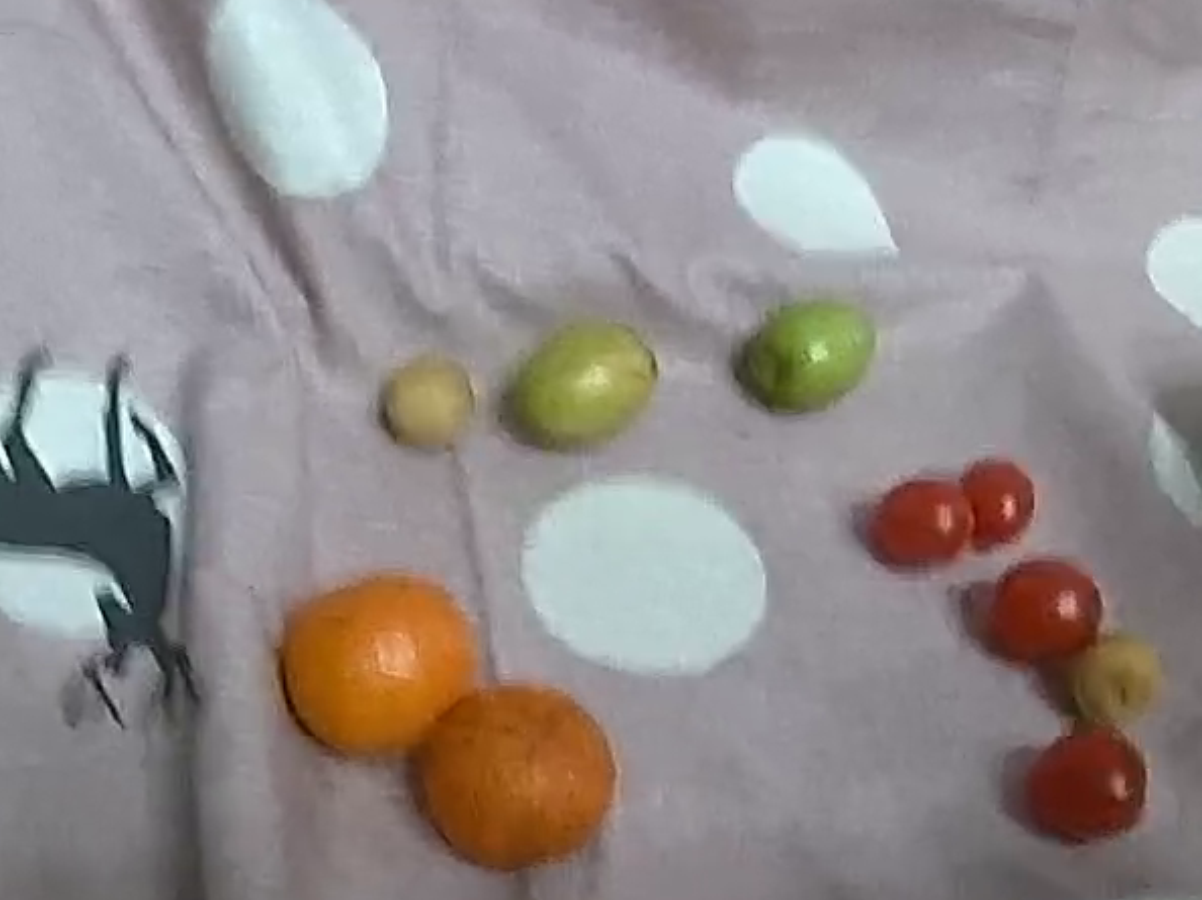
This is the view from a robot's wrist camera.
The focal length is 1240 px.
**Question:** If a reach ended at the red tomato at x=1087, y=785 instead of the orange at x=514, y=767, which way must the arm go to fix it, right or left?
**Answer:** left

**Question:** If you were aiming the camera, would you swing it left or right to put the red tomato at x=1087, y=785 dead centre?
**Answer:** right

